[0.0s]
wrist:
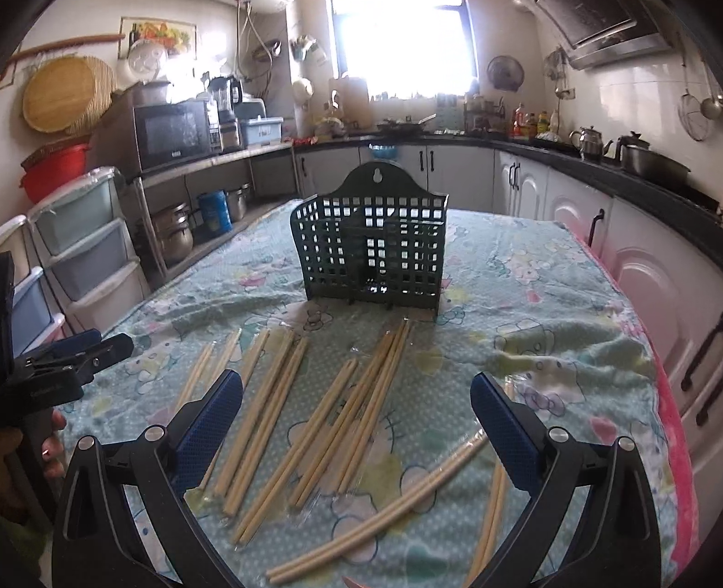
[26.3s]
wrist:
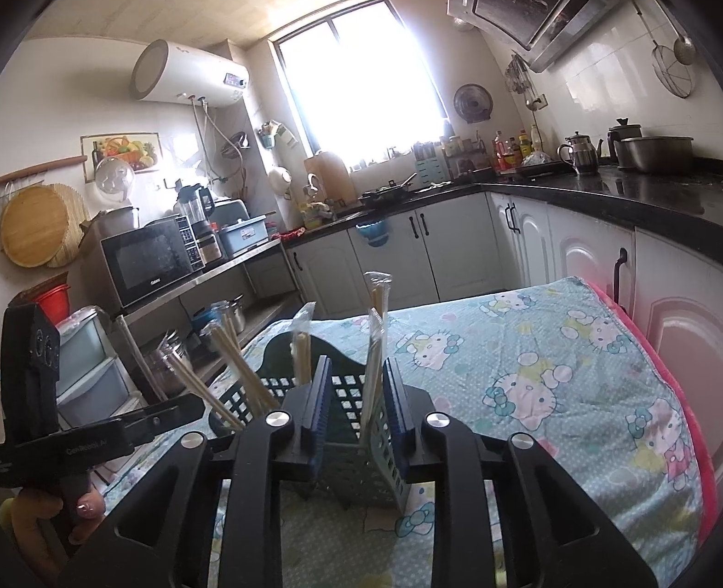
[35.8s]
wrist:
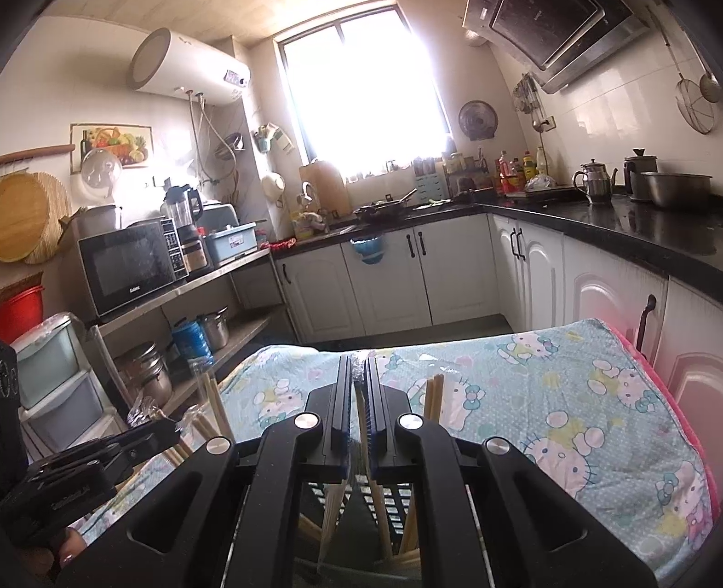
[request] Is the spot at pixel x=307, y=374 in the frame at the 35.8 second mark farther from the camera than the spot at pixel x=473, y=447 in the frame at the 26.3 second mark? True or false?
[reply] True
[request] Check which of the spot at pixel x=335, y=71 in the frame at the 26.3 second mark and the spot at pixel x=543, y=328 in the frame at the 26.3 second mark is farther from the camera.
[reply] The spot at pixel x=335, y=71 in the frame at the 26.3 second mark
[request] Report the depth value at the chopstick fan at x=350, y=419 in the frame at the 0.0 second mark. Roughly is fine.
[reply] ~201 millimeters
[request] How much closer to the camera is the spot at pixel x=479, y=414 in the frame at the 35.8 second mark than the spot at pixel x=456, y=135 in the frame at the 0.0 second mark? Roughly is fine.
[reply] 1201 millimeters
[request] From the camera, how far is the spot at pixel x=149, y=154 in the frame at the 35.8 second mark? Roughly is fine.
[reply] ~1125 millimeters
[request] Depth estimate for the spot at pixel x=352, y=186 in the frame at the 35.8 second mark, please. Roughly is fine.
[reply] ~2005 millimeters
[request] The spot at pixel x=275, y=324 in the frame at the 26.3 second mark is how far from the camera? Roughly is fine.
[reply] ~740 millimeters
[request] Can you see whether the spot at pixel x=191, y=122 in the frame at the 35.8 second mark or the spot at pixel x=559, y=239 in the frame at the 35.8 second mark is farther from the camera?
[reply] The spot at pixel x=191, y=122 in the frame at the 35.8 second mark
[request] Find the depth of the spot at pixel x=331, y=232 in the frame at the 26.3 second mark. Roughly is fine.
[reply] ~1662 millimeters
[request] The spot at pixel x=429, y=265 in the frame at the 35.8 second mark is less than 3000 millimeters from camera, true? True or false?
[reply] True
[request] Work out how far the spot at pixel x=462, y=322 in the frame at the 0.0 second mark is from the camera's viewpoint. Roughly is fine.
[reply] ~289 millimeters
